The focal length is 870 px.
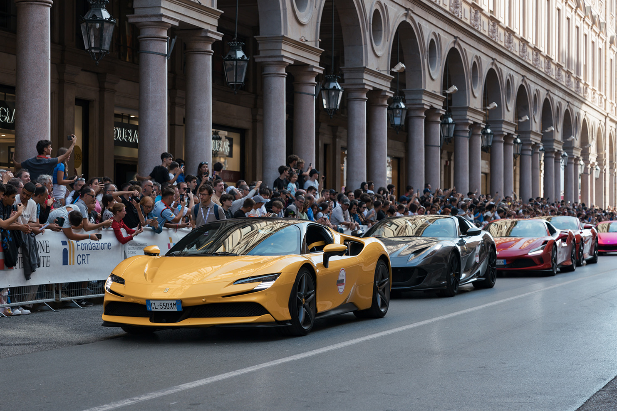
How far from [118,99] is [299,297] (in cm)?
1724

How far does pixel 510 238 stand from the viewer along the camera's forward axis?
2028cm

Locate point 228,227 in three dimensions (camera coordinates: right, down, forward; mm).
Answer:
(-932, 261, 10055)

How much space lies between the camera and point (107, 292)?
29.2ft

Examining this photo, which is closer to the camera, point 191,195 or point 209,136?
point 191,195

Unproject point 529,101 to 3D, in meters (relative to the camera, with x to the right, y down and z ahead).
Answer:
(12.50, -5.91, 49.00)

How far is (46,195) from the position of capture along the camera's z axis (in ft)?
39.4

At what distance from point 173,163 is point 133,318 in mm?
7394

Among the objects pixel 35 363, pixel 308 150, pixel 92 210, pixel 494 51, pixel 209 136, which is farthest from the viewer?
pixel 494 51

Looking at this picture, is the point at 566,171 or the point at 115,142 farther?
the point at 566,171

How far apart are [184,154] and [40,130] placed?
13.2 m

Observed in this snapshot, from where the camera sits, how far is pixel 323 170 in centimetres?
3891

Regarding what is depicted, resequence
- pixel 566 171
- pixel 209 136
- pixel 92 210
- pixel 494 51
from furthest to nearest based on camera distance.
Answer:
1. pixel 566 171
2. pixel 494 51
3. pixel 209 136
4. pixel 92 210

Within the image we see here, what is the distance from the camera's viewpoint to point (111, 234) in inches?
505

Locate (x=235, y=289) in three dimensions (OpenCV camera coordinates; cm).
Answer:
(-72, 83, 846)

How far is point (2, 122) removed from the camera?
821 inches

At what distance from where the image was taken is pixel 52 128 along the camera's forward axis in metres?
22.4

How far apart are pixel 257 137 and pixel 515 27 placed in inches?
801

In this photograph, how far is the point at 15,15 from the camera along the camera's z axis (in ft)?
69.1

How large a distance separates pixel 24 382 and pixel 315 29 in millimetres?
18254

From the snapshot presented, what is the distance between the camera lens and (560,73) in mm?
57688

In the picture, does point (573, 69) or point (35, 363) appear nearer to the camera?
point (35, 363)

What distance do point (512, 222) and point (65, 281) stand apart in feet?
41.4
